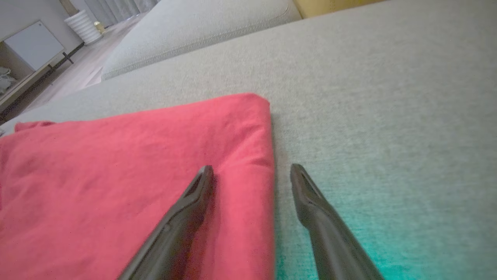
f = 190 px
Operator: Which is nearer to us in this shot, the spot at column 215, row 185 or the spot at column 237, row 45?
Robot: spot at column 215, row 185
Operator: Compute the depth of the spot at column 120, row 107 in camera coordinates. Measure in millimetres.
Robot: 212
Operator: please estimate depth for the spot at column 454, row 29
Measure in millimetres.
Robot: 156
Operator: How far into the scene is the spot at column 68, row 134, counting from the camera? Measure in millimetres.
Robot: 126
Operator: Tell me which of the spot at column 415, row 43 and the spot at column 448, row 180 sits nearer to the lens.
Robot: spot at column 448, row 180
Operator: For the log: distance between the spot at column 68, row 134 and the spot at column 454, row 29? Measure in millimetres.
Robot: 320
